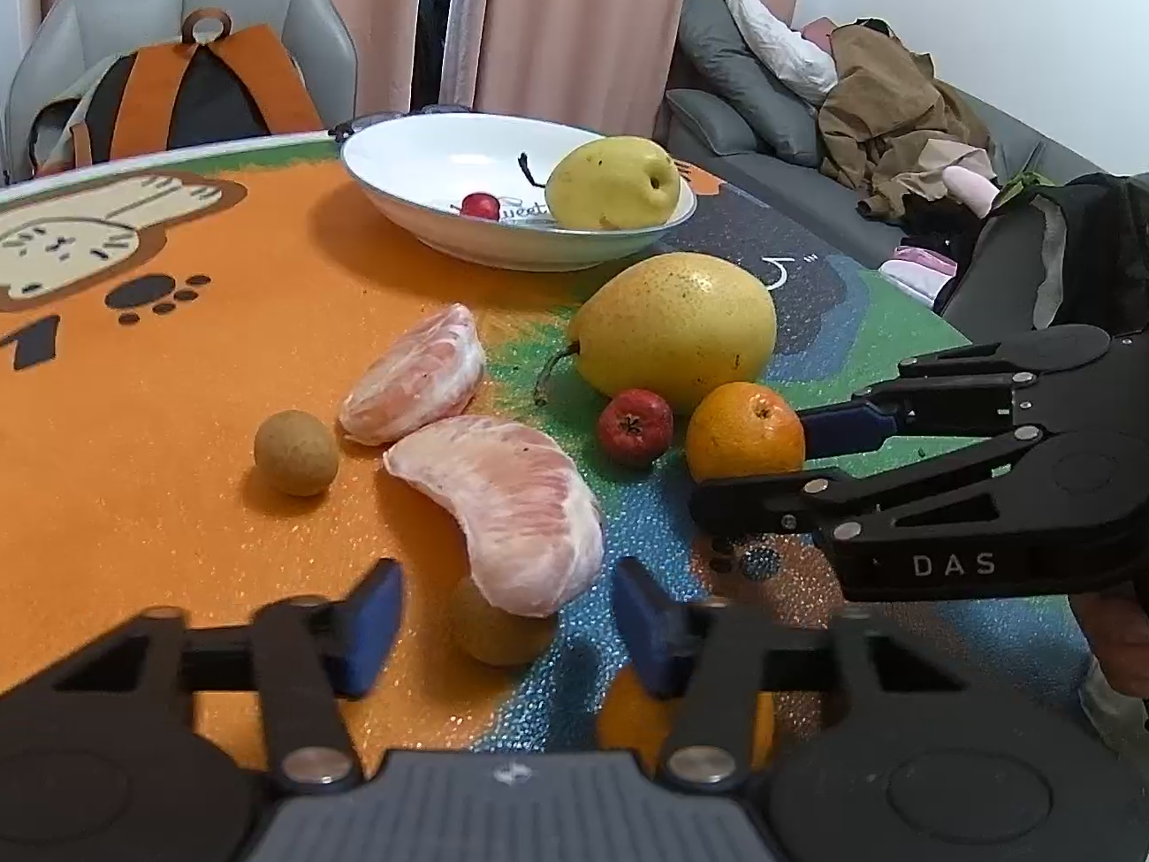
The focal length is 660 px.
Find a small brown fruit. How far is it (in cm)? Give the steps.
Position in the image: (293, 451)
Opposite edges: (296, 410), (296, 496)
Size in the image = 496 − 410 = 86 px
Real size ≈ 2.6 cm
Distance from the camera = focal length × real size / size in the image = 660 × 2.6 / 86 = 20.0 cm
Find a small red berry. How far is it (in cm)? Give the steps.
Position in the image: (637, 423)
Opposite edges: (608, 455), (664, 400)
Size in the image = √((664 − 608)² + (455 − 400)²) = 78 px
Real size ≈ 2.6 cm
Distance from the camera = focal length × real size / size in the image = 660 × 2.6 / 78 = 22.0 cm
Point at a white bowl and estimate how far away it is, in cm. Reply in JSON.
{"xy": [416, 167], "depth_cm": 38.5}
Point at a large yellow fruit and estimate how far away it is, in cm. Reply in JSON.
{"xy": [676, 327], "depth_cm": 21.7}
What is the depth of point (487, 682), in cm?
15.7
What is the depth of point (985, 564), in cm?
11.3
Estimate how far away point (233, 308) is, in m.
0.27
